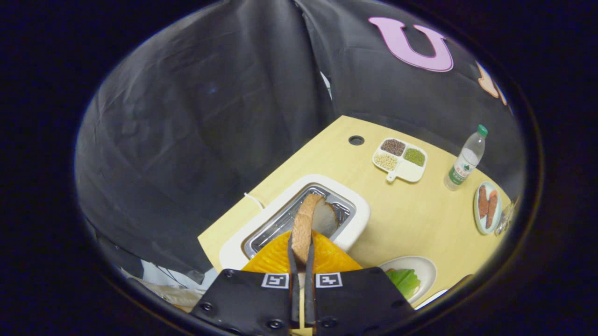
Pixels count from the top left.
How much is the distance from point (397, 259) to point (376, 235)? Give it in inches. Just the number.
3.2
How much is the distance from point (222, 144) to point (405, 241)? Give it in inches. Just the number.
25.8
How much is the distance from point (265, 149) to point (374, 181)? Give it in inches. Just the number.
18.4
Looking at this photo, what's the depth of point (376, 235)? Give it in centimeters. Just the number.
27.3
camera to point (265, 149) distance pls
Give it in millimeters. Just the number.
640
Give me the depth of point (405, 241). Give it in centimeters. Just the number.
24.4
